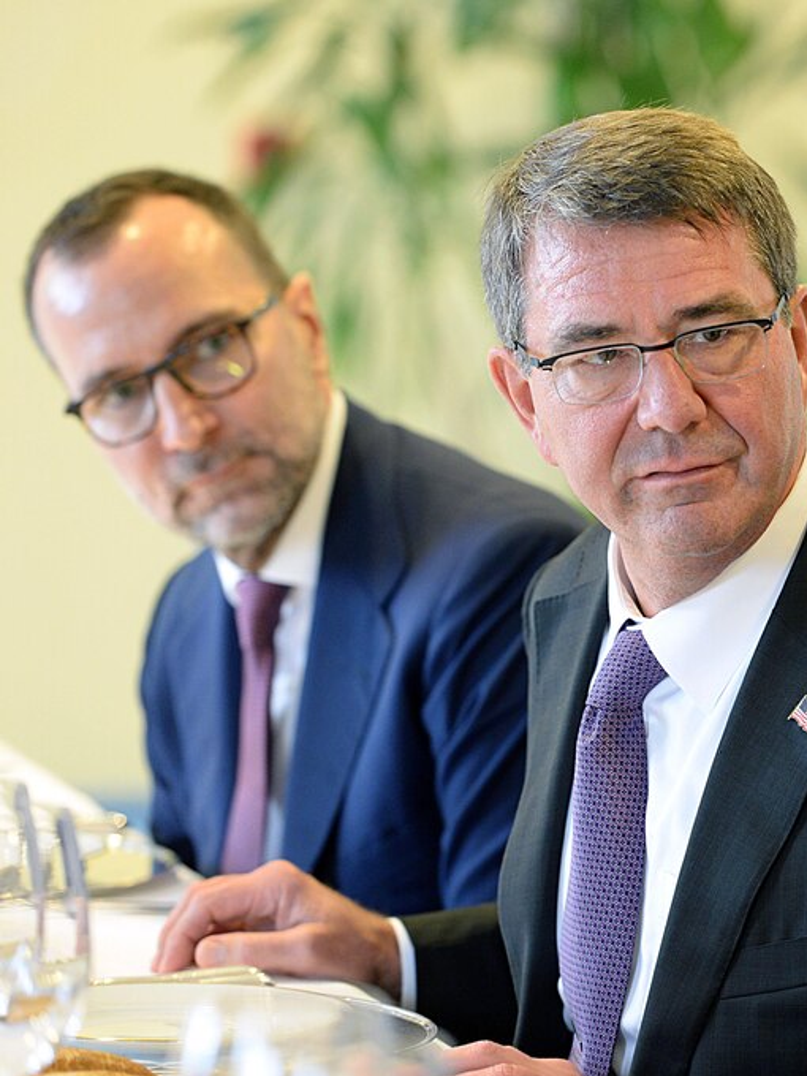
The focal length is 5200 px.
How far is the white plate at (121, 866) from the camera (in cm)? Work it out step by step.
Endpoints: (82, 857), (172, 858)
Physical size ≈ 5.0 cm
Size in the image = √((172 − 82)² + (858 − 857)²) = 90 px
Distance = focal length × physical size / size in the image = 5200 × 5.0 / 90 = 288.9 cm
